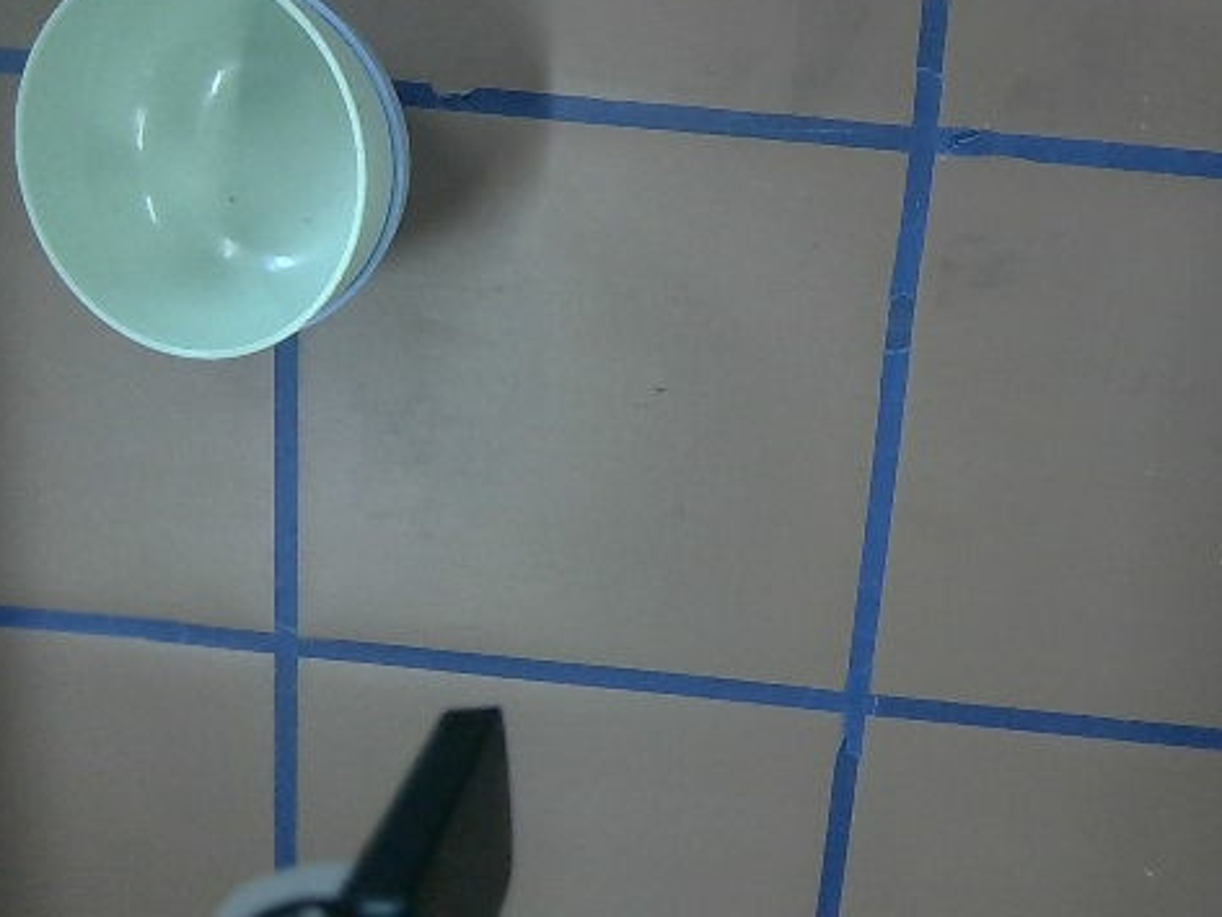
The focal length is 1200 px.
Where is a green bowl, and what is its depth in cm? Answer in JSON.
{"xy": [190, 154], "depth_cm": 47.1}
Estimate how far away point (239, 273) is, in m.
0.47
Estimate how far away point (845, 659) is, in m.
0.51
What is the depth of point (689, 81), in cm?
46.2
